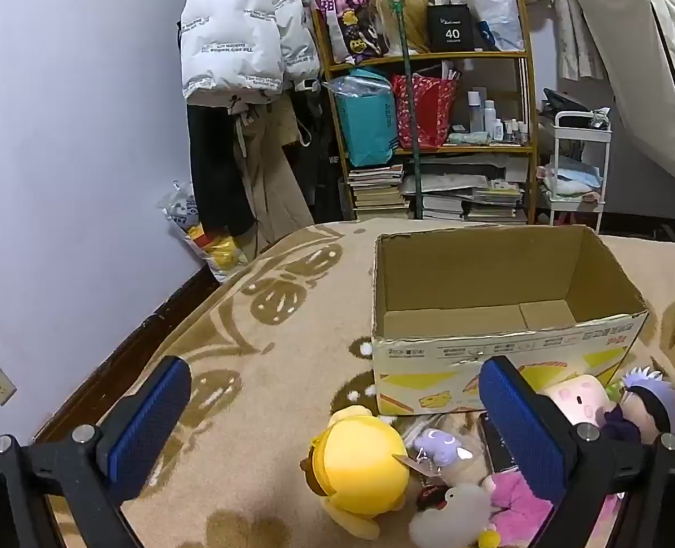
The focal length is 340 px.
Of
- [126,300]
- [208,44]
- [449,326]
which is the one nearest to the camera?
[449,326]

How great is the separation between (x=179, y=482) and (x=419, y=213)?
1065 mm

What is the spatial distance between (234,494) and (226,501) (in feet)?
0.035

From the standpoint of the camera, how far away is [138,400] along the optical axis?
0.076 m

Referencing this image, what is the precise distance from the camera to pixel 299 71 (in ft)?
3.030

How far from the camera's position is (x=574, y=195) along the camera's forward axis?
0.846 meters

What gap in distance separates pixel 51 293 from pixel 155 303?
42.8 centimetres

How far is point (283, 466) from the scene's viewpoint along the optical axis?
271mm

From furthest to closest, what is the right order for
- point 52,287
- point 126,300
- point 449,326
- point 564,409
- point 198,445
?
point 126,300 → point 52,287 → point 449,326 → point 198,445 → point 564,409

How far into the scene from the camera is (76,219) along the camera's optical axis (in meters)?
0.833

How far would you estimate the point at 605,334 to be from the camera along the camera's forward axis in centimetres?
21.3

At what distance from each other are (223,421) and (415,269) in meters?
0.260

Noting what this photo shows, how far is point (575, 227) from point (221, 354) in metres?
0.451

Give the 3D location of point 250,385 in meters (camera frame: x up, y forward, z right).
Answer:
(-0.125, 0.361, -0.097)

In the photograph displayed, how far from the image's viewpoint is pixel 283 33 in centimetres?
81.8

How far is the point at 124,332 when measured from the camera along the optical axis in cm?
103.9

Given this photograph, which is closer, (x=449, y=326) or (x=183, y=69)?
(x=449, y=326)

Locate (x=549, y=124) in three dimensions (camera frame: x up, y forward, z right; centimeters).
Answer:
(43.0, 79.5, 62.4)

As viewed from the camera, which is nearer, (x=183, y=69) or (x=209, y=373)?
(x=209, y=373)

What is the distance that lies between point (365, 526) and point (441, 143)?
1107 millimetres

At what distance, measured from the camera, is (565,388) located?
0.751 ft

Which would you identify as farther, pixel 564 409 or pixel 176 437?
pixel 176 437

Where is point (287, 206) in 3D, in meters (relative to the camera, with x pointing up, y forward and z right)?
(0.243, 1.215, -0.180)
